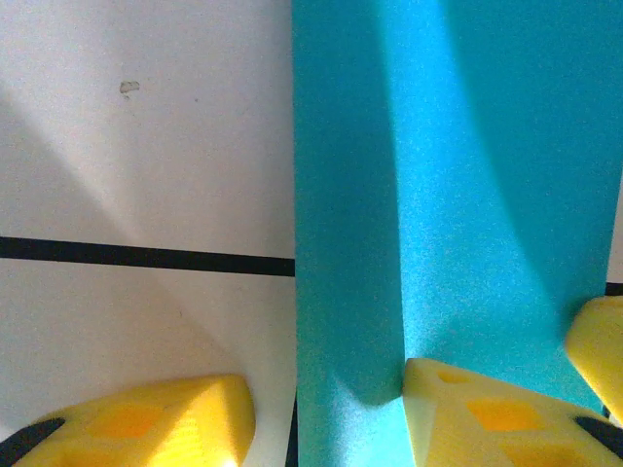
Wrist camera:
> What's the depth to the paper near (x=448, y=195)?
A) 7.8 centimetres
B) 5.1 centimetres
A
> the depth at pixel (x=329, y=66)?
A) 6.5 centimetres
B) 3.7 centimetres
A
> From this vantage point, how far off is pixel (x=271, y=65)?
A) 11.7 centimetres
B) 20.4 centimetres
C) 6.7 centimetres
C
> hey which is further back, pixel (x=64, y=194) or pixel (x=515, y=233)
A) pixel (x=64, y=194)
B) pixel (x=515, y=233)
B
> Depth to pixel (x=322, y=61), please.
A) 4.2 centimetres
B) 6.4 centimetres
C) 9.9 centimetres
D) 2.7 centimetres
B
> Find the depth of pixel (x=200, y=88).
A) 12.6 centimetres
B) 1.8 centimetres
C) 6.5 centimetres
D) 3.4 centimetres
C
